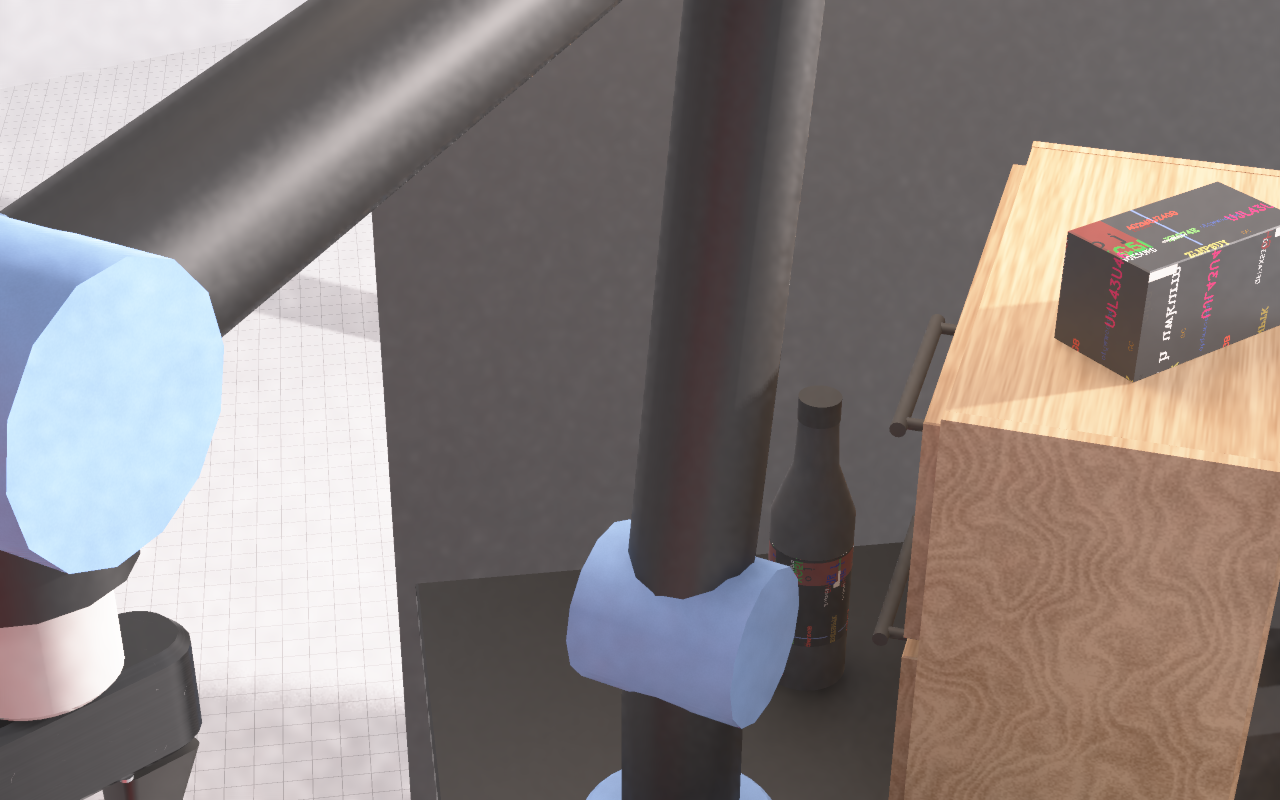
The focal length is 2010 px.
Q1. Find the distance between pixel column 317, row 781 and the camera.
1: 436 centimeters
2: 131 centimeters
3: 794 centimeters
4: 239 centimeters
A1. 4

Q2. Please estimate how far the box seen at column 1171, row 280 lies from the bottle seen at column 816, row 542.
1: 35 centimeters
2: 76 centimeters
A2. 1

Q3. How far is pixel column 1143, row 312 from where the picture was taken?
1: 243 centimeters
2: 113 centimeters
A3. 2

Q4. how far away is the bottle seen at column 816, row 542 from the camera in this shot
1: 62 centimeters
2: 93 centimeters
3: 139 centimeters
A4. 3

